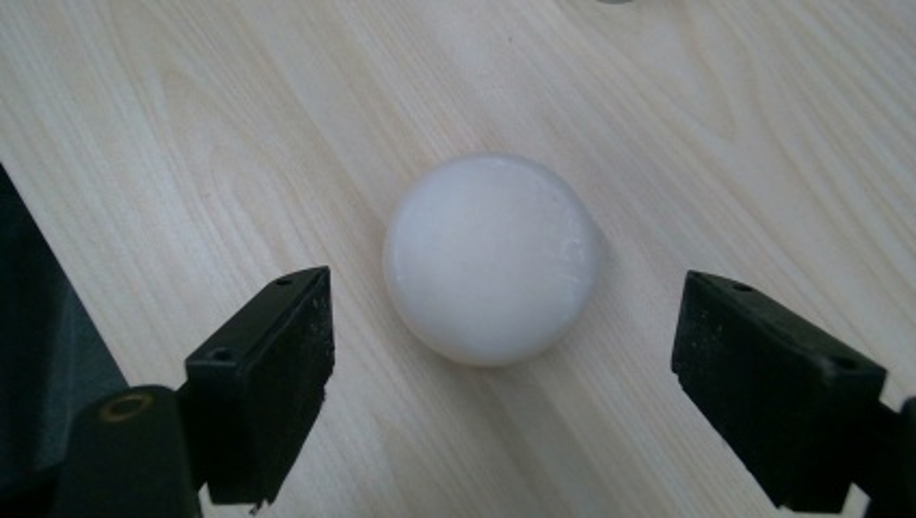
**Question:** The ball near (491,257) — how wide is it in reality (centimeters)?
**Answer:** 6.4

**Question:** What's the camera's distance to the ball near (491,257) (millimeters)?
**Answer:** 137

